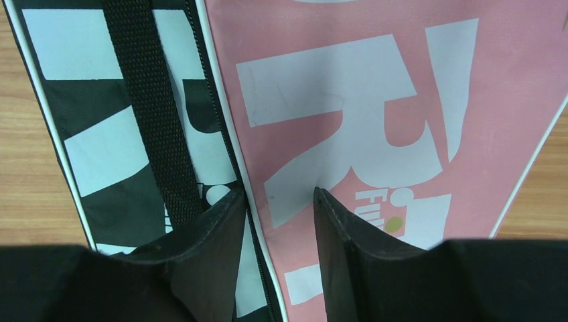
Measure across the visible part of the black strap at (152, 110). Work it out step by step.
Real size ≈ 2.0 cm
Edge pixels: (134, 115), (175, 104)
Size in pixels = √((175 − 134)² + (115 − 104)²) = 42 px
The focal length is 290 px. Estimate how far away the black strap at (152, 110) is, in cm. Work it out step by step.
Depth = focal length × real size / size in pixels = 290 × 2.0 / 42 = 13.8 cm
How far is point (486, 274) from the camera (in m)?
0.032
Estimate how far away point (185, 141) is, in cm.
13.4
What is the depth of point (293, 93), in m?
0.131
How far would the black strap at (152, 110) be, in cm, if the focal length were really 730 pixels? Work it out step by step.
Depth = focal length × real size / size in pixels = 730 × 2.0 / 42 = 34.8 cm
